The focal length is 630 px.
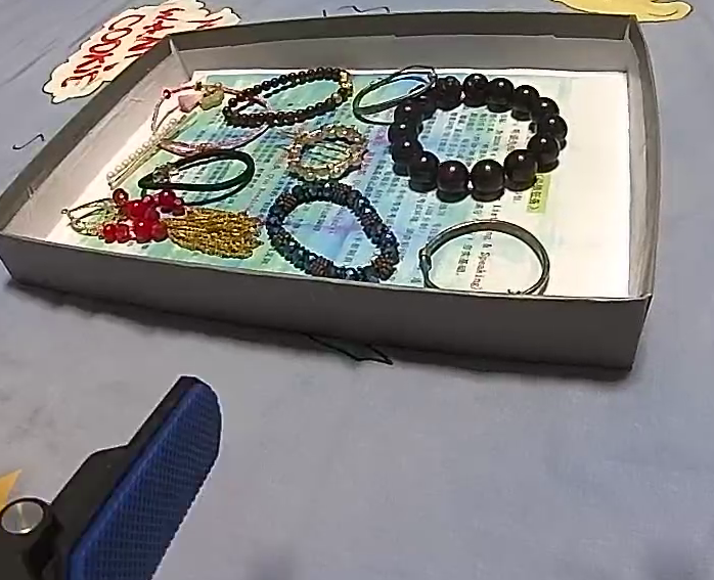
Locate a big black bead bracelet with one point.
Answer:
(477, 132)

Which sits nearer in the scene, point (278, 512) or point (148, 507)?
point (148, 507)

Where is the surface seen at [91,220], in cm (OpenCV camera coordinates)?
(-13.9, -3.2, 30.5)

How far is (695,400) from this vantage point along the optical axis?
0.172 meters

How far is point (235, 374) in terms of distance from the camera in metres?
0.219

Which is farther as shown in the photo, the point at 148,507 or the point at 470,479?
the point at 470,479

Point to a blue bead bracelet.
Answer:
(332, 232)

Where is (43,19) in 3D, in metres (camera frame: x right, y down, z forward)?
(-0.334, -0.259, 0.547)

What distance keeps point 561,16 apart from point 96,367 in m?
0.275

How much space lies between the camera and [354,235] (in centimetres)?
25.9

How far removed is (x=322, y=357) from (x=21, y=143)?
30.0 cm

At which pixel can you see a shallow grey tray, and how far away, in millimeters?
(309, 302), 206 millimeters

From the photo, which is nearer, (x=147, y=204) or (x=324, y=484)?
(x=324, y=484)

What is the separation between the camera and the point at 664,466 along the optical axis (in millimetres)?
162

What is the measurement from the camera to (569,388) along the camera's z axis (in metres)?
0.188

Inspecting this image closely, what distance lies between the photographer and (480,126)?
0.291 metres

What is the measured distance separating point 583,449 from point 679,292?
7.1cm

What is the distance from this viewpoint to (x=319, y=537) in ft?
0.562

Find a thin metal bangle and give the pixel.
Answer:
(483, 259)

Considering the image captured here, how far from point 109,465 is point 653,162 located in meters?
0.198

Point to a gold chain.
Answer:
(215, 232)

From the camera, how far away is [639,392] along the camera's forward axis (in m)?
0.180
